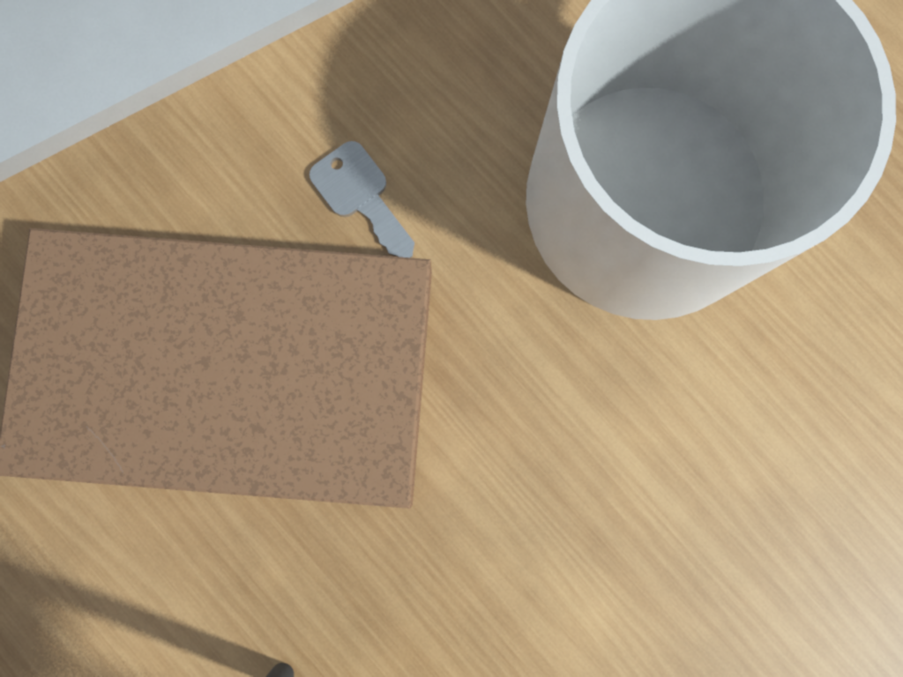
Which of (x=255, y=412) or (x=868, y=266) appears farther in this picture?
(x=868, y=266)

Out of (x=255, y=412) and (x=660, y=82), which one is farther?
(x=660, y=82)

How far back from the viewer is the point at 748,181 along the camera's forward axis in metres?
0.276

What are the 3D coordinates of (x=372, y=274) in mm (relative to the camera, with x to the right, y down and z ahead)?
(-23, -18, 254)

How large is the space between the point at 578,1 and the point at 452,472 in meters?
0.157

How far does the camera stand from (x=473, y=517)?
0.266 m

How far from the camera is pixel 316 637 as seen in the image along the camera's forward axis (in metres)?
0.261

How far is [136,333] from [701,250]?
157 millimetres

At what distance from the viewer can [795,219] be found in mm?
239

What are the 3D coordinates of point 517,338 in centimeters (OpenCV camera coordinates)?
(2.0, 0.0, 27.3)

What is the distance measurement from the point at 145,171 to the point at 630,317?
0.523ft

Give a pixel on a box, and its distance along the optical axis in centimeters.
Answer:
[217, 368], 25.1 centimeters

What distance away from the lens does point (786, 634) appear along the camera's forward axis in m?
0.262

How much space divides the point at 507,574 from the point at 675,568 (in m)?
0.050

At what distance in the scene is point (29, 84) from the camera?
27.2 centimetres

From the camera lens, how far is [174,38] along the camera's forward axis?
27.4cm

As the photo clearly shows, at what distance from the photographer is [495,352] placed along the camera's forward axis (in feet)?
0.894

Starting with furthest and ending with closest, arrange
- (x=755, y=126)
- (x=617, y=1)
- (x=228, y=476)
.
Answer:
(x=755, y=126) > (x=228, y=476) > (x=617, y=1)
